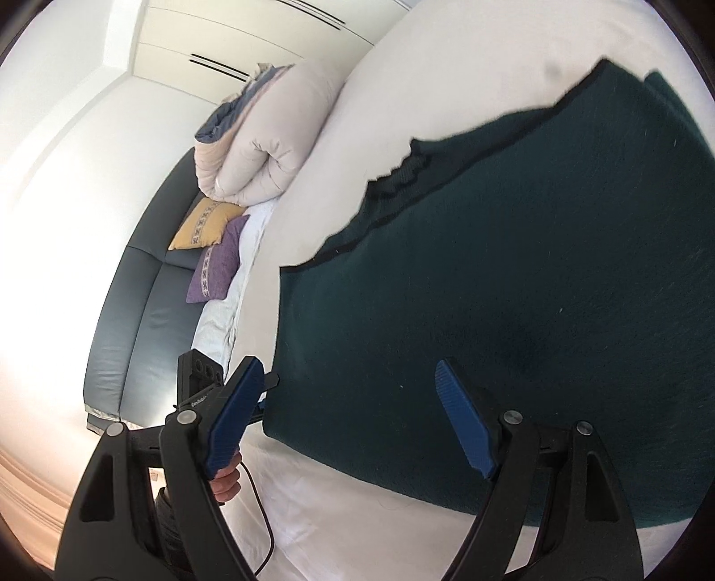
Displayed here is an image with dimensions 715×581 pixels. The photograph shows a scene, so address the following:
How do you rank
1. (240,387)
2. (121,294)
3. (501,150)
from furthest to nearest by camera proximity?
(121,294) > (501,150) > (240,387)

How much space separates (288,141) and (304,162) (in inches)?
4.62

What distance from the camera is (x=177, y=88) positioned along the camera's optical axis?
204.1 centimetres

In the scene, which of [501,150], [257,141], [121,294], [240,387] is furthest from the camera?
[121,294]

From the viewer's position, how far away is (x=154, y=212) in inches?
64.37

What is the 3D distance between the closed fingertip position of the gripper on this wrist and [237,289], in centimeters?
122.8

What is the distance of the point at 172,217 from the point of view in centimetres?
168.1

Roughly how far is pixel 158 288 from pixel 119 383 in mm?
750

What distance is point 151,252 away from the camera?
60.99 inches

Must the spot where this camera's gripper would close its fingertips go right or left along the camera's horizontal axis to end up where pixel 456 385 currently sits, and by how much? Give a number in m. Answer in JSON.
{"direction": "right", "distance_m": 0.034}

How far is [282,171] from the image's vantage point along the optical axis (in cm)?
109.5

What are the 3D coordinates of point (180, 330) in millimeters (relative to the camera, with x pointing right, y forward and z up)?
(-1060, 1506, -231)

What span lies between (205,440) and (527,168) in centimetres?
21.3

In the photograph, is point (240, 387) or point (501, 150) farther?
point (501, 150)

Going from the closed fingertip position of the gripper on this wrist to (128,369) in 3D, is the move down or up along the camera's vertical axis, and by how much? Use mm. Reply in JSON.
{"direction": "down", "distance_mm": 486}

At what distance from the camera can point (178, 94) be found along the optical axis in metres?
2.051

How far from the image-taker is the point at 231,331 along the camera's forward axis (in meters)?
1.095

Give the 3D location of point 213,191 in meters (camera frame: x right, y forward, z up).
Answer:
(-0.817, 1.446, 0.610)

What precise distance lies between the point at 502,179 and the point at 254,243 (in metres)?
1.238

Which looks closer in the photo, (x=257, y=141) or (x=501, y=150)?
(x=501, y=150)

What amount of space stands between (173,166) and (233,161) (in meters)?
1.440

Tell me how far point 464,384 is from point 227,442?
0.251ft

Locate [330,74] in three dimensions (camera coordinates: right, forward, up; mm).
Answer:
(-96, 1096, 1119)

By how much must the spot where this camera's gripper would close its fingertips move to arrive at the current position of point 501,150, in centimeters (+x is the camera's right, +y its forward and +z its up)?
(11.2, 3.6, 14.4)

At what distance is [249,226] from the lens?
1.346 metres

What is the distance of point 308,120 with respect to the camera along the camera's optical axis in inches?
39.00
